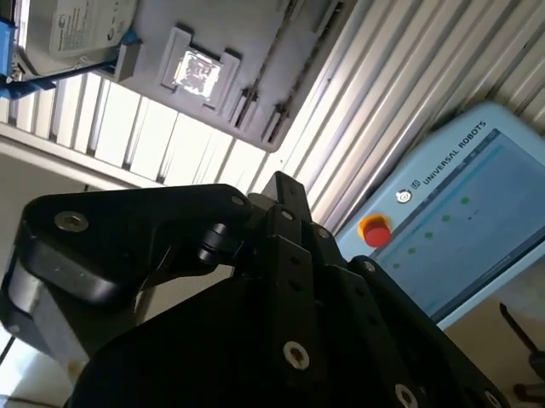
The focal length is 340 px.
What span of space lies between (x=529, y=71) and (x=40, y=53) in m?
0.414

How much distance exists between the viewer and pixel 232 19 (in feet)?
0.972

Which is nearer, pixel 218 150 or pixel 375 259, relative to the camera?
pixel 218 150

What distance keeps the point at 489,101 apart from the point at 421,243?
169 mm

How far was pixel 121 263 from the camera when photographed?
0.232ft

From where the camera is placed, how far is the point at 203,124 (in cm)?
35.2

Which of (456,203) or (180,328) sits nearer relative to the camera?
(180,328)

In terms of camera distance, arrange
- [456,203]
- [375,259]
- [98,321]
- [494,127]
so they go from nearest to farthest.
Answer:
[98,321], [494,127], [456,203], [375,259]

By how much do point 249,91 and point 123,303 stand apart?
0.942 ft

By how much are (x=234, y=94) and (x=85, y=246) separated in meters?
0.282

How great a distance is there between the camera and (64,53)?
214 millimetres

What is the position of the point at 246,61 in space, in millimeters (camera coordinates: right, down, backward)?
(-24, -133, -314)

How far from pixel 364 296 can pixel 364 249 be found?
0.319 meters

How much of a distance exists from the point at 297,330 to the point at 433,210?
0.355 meters

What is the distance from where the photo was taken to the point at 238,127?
1.118 ft

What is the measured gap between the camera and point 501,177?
1.165ft

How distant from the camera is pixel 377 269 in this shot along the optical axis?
0.115 meters

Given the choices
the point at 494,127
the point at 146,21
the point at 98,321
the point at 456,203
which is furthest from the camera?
the point at 456,203

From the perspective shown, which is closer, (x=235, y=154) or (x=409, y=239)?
(x=235, y=154)

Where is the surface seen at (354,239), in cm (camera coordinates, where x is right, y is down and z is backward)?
(9.6, 4.1, -38.9)

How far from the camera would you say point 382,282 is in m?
0.107

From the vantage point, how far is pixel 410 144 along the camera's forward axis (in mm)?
366

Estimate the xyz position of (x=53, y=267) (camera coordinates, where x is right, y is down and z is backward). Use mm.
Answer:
(-44, 13, -66)
